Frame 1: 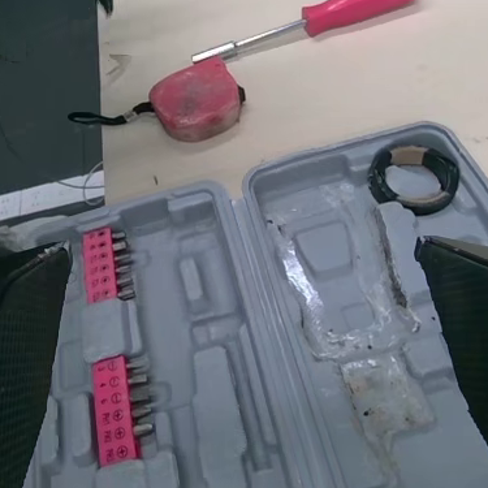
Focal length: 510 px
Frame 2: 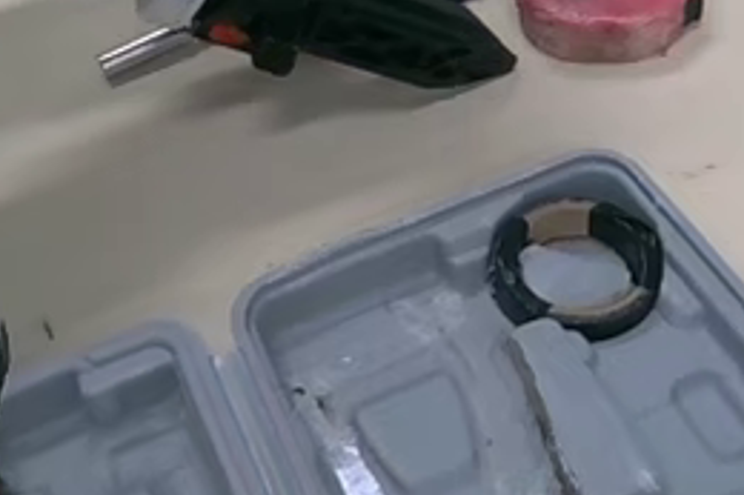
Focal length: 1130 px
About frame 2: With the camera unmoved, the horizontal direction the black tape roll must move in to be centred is left.
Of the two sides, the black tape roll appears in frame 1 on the right.
